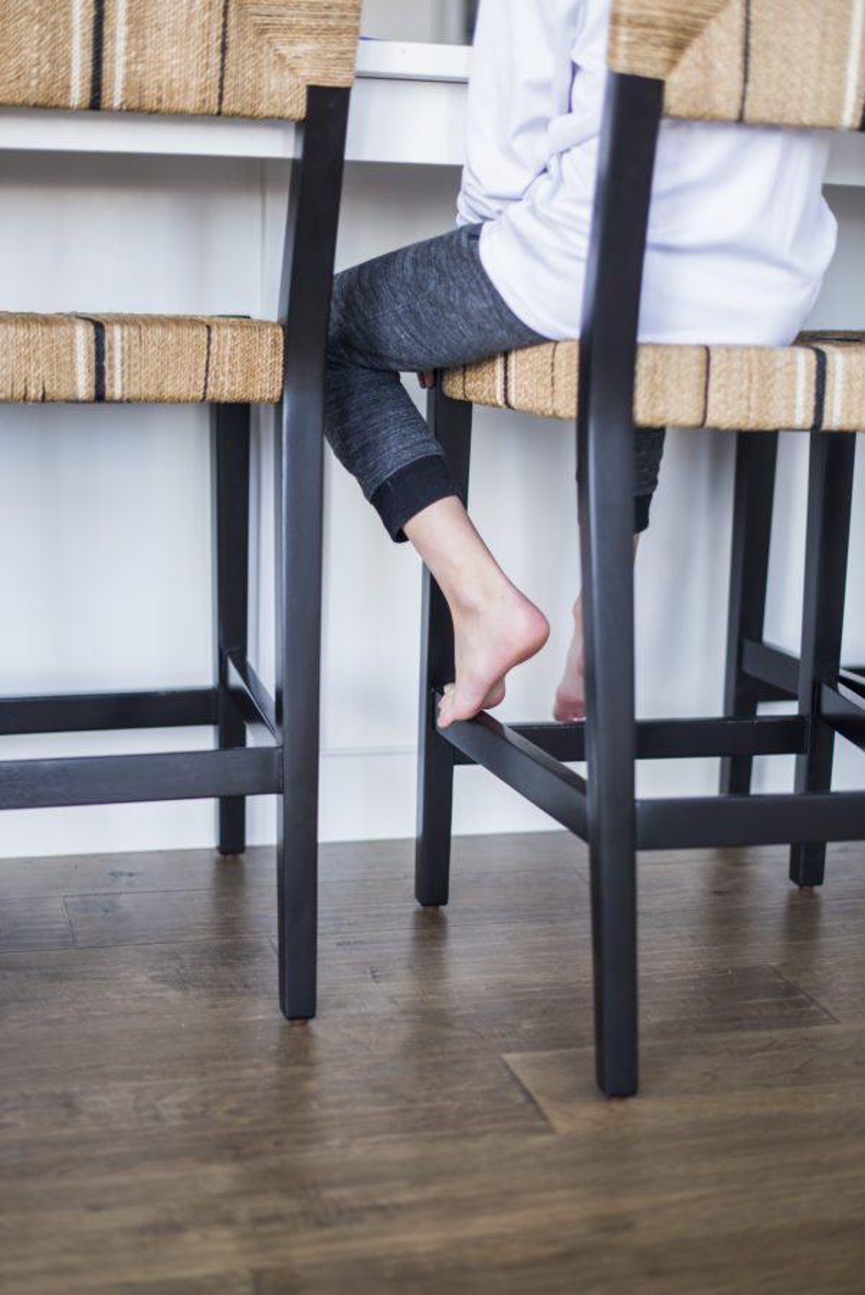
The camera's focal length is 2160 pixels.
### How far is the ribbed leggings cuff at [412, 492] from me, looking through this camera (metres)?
Roughly 1.804 metres from the viewpoint.

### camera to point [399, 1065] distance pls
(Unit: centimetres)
I'd estimate 168.5 centimetres.

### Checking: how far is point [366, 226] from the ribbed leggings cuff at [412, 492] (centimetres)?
approx 40.9 centimetres

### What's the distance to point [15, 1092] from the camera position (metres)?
1.628 metres.

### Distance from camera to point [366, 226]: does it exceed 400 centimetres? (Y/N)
N

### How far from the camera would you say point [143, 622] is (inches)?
It's roughly 84.4 inches from the lens.

